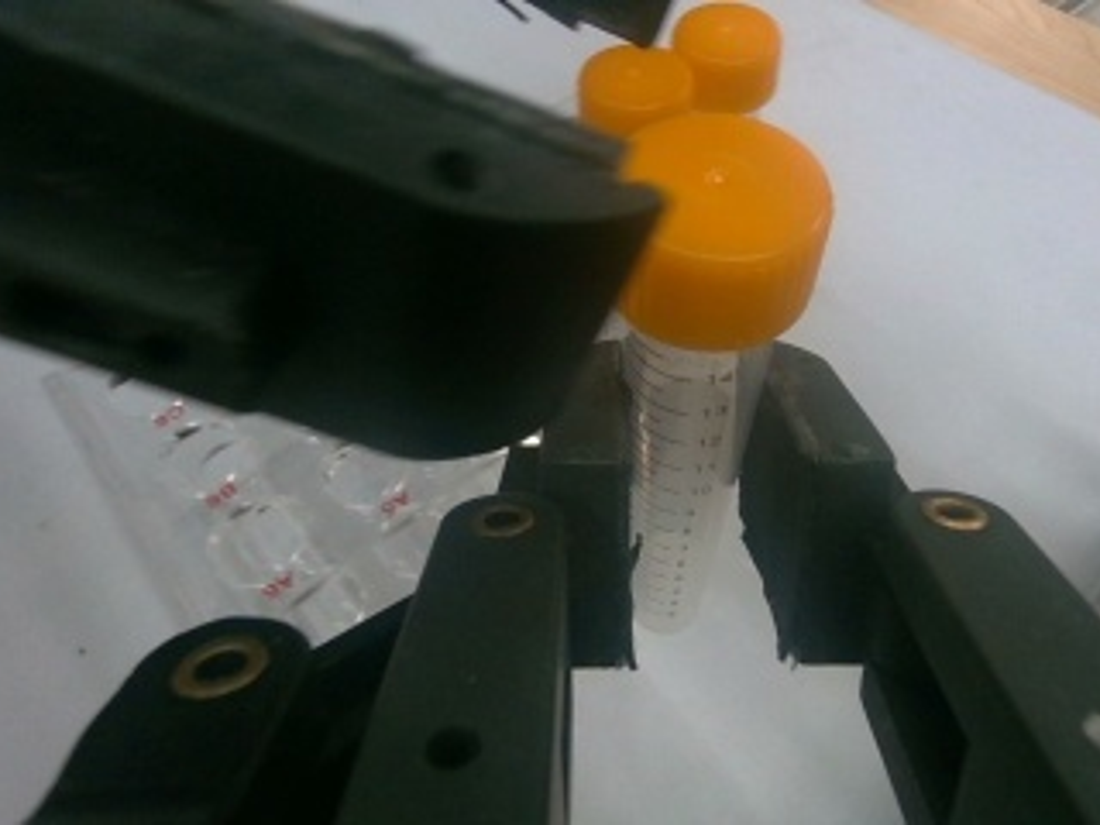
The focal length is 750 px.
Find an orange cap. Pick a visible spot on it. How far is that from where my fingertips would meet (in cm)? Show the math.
Where the fingertips would meet: pixel (691, 455), depth ≈ 11.2 cm
Orange cap: pixel (737, 84), depth ≈ 13.7 cm
Ahead = object depth - fingertip depth = 13.7 - 11.2 = 2.5 cm
Right of the fingertips ≈ 1.0 cm
Down from the fingertips ≈ -6.7 cm
Total distance = √(ahead² + right² + down²) = √(2.5² + 1.0² + (-6.7)²) = 7.2 cm
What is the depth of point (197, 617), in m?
0.202
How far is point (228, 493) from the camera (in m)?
0.221
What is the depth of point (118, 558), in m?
0.211
